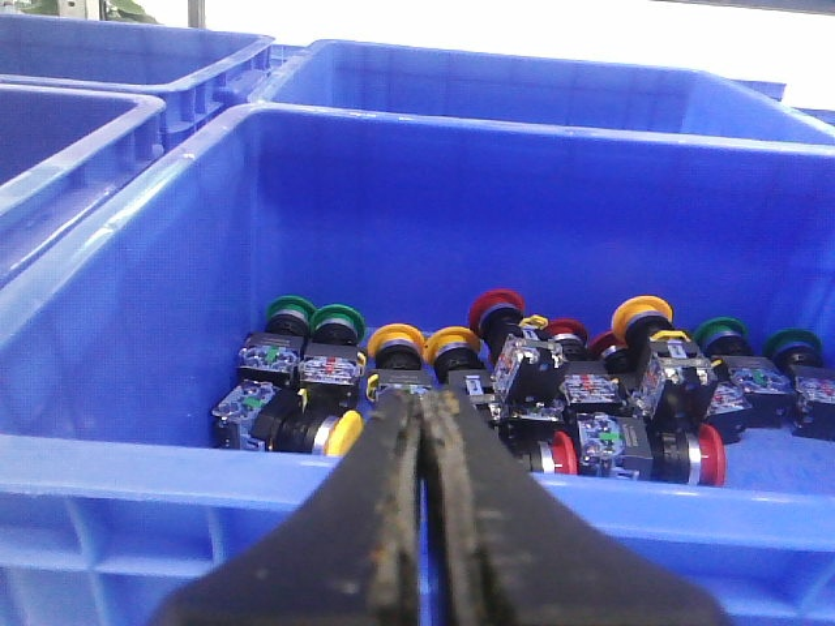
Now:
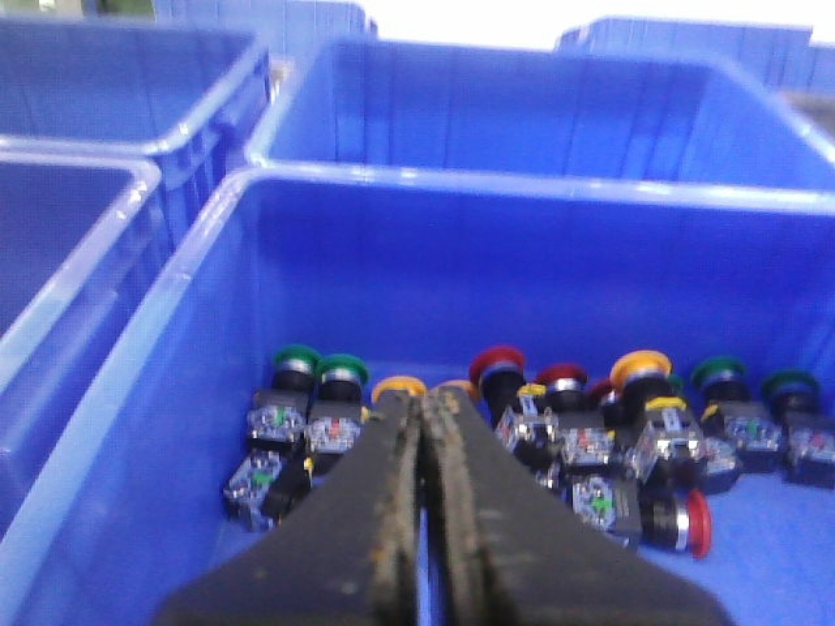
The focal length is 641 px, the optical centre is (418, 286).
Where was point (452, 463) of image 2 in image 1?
on the gripper
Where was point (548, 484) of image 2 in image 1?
[552, 418]
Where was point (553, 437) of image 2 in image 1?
[557, 362]
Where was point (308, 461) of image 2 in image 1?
[302, 391]
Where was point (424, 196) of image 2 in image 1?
[426, 133]
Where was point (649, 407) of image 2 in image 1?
[652, 339]
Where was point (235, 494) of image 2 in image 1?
[224, 416]
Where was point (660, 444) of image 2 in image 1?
[667, 371]
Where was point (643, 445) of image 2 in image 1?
[649, 377]
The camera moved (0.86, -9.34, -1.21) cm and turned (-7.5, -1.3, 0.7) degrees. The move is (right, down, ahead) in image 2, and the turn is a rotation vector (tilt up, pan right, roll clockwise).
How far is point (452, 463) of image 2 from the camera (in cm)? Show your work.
In image 1: it moves with the camera, so can't triangulate
Depth by eye ≈ 8.6 cm
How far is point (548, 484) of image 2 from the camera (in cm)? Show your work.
In image 1: (552, 418)
Lens distortion: small
Corrected for the turn = (552, 418) rotated by (7.5, 1.3, -0.7) degrees = (566, 331)
Parallax in y = 331 - 484 = -153 px
Pixels from centre = 331 - 286 = 45 px
Depth = (focal length × move down - pixels from centre × move ahead) / parallax = (641 × (-9.34) - 45 × (-1.21)) / (-153) = (-5986.94 - (-54.45)) / (-153) = -5932.49 / (-153) = 38.8 cm
